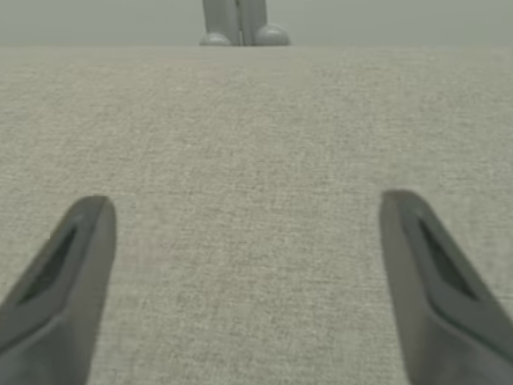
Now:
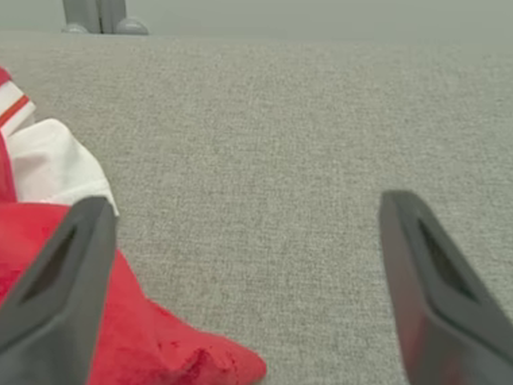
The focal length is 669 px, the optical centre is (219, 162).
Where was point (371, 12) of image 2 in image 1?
out of view
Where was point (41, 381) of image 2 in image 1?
on the gripper
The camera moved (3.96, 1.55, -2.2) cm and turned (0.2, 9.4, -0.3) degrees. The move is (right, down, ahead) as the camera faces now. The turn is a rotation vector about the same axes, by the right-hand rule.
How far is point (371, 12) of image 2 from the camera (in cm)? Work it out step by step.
Same point in image 1: out of view, so can't triangulate
Depth: about 76.0 cm
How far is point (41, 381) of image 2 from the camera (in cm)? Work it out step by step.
Same point in image 1: it moves with the camera, so can't triangulate
Depth: about 7.9 cm
